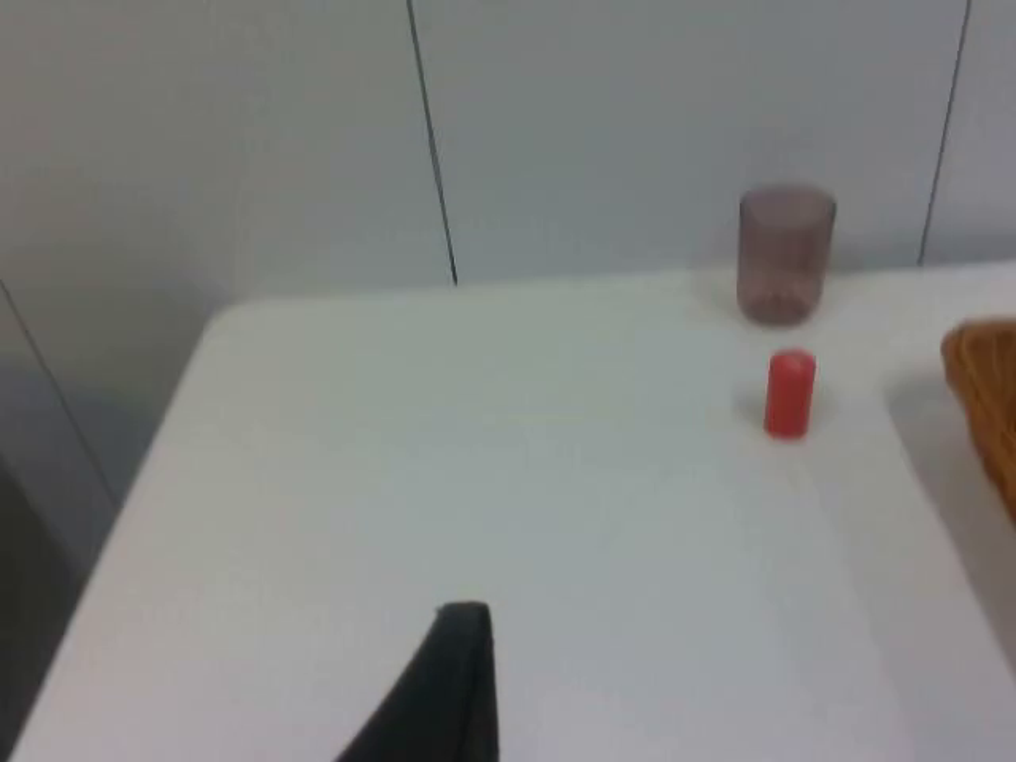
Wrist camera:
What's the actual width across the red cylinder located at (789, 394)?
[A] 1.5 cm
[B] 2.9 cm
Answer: B
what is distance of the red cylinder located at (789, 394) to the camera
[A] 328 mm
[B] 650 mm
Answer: B
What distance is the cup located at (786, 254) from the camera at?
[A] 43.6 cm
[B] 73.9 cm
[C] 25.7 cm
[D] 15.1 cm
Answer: B
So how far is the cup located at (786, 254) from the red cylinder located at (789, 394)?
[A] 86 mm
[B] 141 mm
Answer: B
